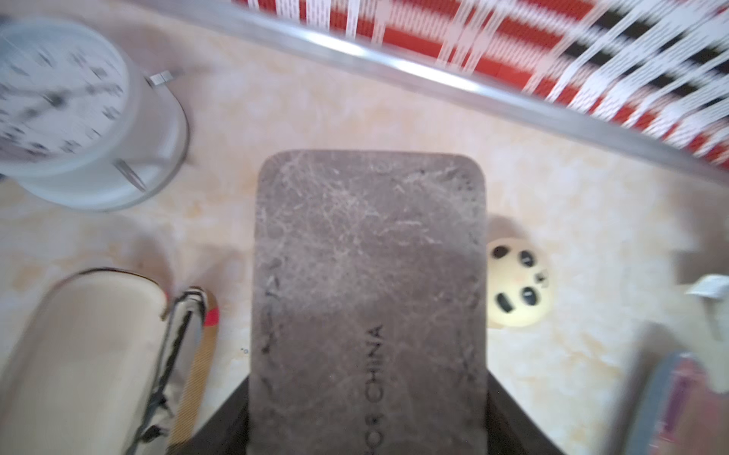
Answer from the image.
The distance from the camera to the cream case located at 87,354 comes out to 17.6 cm.
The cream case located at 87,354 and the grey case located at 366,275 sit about 23.0 cm from each other.
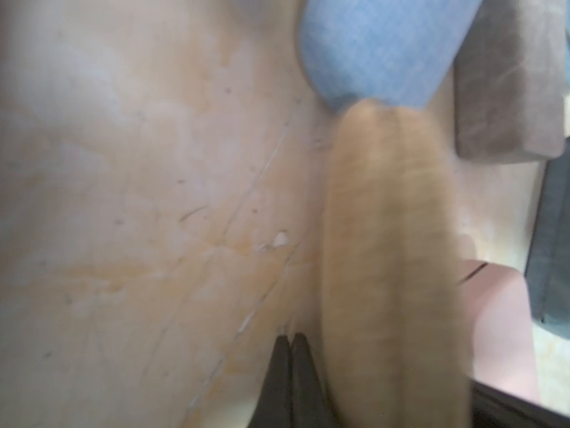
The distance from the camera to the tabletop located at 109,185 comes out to 7.3 cm.
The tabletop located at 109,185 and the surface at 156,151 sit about 1.6 cm from each other.
